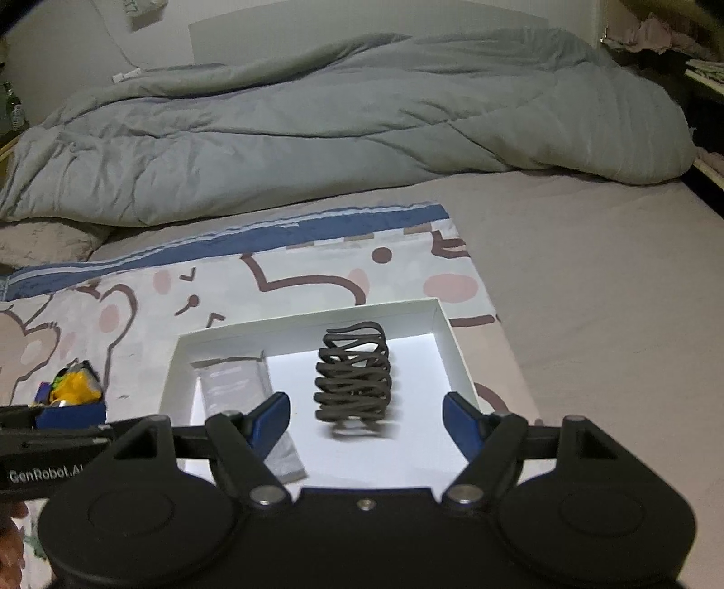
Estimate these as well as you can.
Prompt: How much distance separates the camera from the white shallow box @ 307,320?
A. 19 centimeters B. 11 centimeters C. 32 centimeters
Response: C. 32 centimeters

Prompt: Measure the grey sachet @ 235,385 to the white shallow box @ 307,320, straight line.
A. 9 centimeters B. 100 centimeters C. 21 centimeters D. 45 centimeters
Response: A. 9 centimeters

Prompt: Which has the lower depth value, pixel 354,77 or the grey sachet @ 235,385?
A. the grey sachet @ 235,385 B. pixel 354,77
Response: A. the grey sachet @ 235,385

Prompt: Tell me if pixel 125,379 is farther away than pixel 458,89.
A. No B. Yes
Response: A. No

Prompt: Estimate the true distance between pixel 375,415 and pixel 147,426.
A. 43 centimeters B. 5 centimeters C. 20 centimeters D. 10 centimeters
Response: C. 20 centimeters

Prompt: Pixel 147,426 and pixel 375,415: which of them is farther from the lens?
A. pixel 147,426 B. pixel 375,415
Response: B. pixel 375,415

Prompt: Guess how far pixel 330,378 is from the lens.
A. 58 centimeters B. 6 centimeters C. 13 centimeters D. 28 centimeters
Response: D. 28 centimeters

